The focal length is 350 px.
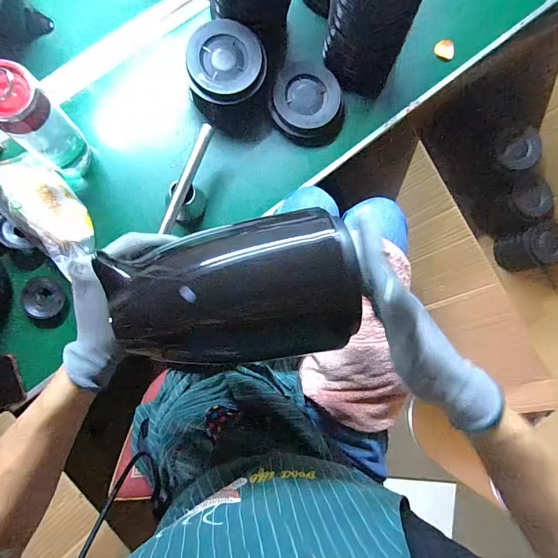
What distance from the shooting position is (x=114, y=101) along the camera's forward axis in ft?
1.83

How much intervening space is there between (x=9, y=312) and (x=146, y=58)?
1.529 feet

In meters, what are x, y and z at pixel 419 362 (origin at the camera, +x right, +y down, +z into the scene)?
(0.107, 0.064, 0.269)

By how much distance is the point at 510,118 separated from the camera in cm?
91.9

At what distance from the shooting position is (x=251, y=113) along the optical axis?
1.852ft

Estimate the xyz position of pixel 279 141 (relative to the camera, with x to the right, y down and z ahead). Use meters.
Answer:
(-0.001, -0.226, 0.582)

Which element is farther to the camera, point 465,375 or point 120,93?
point 120,93

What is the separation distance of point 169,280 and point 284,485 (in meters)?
0.22

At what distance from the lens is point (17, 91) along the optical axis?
1.241 ft

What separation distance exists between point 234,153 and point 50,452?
1.542 feet

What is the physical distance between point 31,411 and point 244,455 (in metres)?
0.24

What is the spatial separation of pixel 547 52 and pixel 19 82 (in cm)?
101.9

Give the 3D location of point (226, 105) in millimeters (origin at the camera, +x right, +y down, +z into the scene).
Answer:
(-81, -262, 530)

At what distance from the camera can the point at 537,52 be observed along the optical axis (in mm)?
832

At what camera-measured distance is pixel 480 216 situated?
3.442ft

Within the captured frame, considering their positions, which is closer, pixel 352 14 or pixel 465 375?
pixel 465 375

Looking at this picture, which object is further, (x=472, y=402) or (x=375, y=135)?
(x=375, y=135)

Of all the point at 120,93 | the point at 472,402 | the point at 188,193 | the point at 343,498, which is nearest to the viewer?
the point at 472,402

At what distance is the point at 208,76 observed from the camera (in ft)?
1.67

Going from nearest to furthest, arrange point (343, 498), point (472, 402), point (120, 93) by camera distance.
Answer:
point (472, 402)
point (343, 498)
point (120, 93)

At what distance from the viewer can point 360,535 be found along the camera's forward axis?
0.852 ft

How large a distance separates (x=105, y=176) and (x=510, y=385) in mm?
852

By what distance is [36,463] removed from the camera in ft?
0.92
